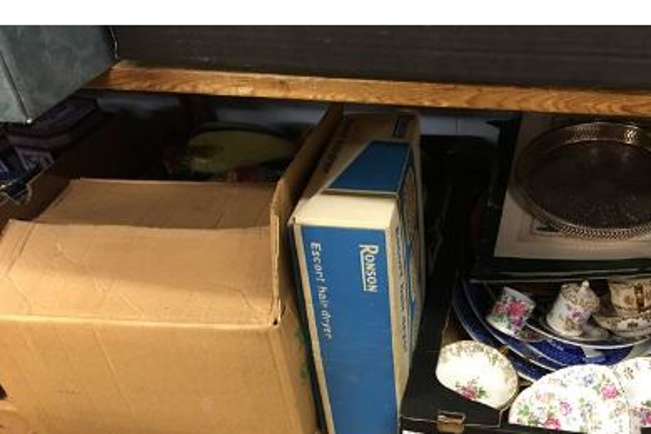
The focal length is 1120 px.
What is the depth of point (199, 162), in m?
1.689
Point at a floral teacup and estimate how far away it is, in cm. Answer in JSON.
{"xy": [478, 373], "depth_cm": 140.7}
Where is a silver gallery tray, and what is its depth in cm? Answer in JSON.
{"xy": [603, 179], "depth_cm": 147.2}
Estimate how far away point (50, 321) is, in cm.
128.7
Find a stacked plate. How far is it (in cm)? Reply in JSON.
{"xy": [570, 349], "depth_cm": 142.5}
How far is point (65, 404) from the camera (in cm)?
140.3
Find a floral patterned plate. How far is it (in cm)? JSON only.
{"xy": [575, 403], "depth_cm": 136.0}
